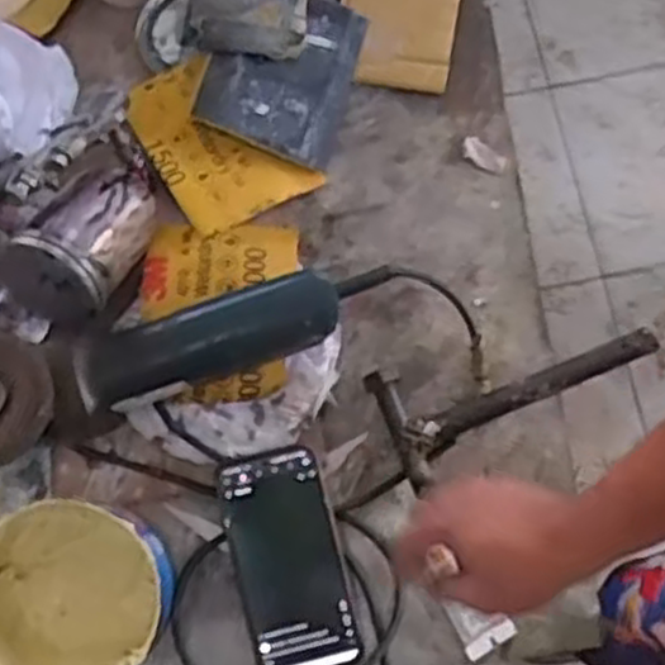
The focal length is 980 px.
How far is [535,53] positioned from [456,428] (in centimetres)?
91.6

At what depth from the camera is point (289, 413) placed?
72.7cm

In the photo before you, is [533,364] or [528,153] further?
[528,153]

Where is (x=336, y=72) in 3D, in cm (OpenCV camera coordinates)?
(0.3, -21.1, 79.7)

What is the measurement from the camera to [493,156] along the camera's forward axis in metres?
0.79

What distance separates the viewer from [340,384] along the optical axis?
749 mm

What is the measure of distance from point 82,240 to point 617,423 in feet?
2.95

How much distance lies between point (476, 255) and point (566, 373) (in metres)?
0.12

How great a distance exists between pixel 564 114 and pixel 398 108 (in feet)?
2.28

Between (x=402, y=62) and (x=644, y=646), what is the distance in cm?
48.9

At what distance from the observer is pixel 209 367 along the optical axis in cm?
67.9

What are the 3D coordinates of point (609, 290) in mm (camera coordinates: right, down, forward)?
(392, -59, 1377)

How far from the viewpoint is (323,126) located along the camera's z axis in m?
0.79

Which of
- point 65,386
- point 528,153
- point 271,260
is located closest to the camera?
point 65,386

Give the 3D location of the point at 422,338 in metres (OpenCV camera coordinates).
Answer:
(0.071, 0.005, 0.768)

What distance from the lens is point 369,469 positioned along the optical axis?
2.419ft

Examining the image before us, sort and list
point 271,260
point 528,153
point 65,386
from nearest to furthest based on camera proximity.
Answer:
point 65,386 < point 271,260 < point 528,153

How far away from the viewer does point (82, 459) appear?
28.89 inches

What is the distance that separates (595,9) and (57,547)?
1.17m

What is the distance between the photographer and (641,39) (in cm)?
144.8

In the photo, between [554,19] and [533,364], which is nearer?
[533,364]

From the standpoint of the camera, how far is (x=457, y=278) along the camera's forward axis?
77.1 centimetres

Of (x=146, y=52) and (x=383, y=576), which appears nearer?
(x=383, y=576)
